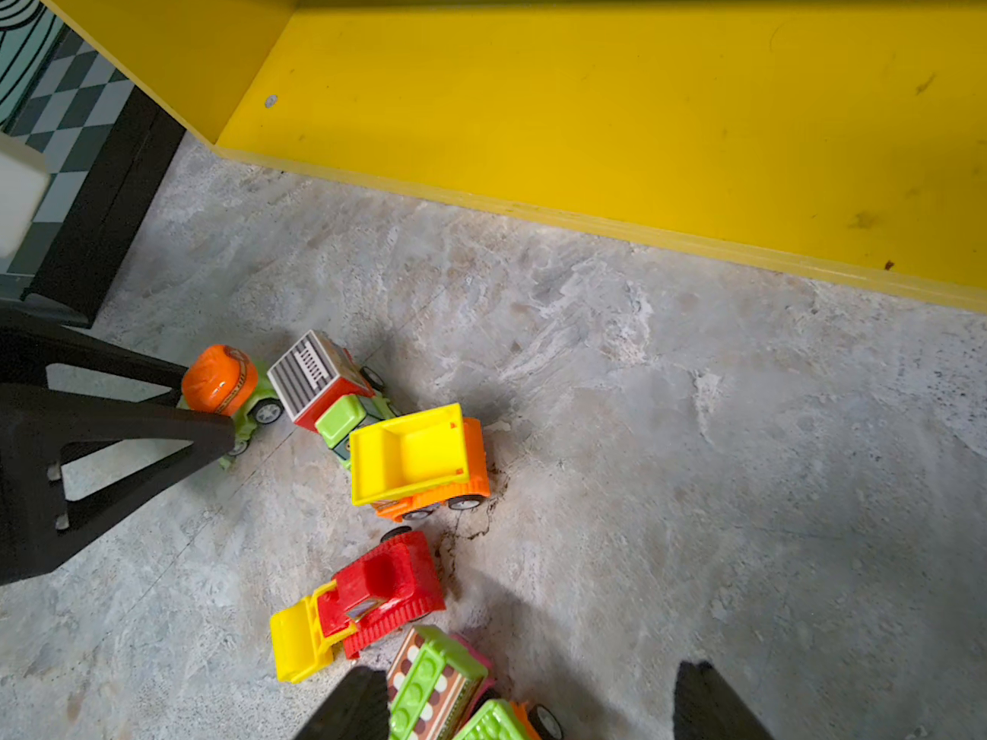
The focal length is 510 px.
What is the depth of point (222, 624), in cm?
22.3
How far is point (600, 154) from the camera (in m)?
0.216
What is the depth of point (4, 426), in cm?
17.0
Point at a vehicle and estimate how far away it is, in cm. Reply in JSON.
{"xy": [382, 592], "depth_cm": 16.9}
